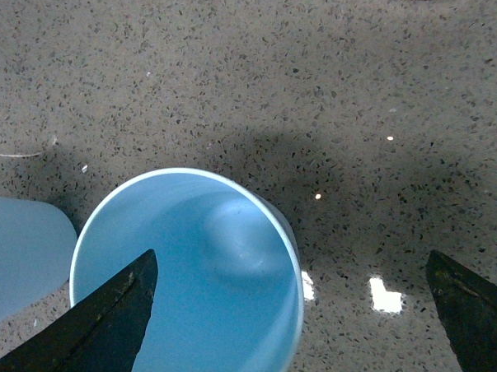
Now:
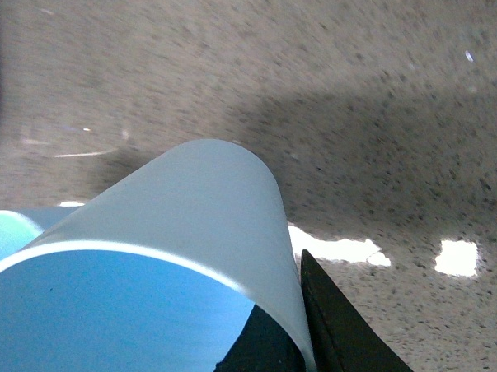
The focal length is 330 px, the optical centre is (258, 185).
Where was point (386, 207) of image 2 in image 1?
[313, 216]
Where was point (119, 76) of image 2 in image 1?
[49, 65]
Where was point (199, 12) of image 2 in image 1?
[145, 11]
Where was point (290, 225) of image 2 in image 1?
hidden
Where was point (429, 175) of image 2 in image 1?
[353, 187]
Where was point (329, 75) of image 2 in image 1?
[266, 85]
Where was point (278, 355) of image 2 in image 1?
on the gripper
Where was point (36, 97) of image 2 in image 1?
out of view
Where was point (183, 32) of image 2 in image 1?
[125, 28]
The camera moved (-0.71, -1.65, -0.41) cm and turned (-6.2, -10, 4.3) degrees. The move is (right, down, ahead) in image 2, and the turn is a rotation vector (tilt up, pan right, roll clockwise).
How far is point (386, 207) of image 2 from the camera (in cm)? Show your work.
In image 1: (313, 216)
Lens distortion: small
Without the rotation = (313, 216) rotated by (6.2, 10, -4.3) degrees = (375, 174)
Shift in y = 174 - 207 = -33 px
Pixels from centre = 174 - 185 = -11 px
Depth = (focal length * move down - pixels from centre * move ahead) / shift = (330 * (-1.65) - (-11) * (-0.41)) / (-33) = (-544.5 - 4.51) / (-33) = -549.01 / (-33) = 16.6 cm
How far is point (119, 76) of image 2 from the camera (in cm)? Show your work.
In image 1: (49, 65)
Lens distortion: small
Without the rotation = (49, 65) rotated by (6.2, 10, -4.3) degrees = (107, 49)
Shift in y = 49 - 76 = -27 px
Pixels from centre = 49 - 185 = -136 px
Depth = (focal length * move down - pixels from centre * move ahead) / shift = (330 * (-1.65) - (-136) * (-0.41)) / (-27) = (-544.5 - 55.76) / (-27) = -600.26 / (-27) = 22.2 cm
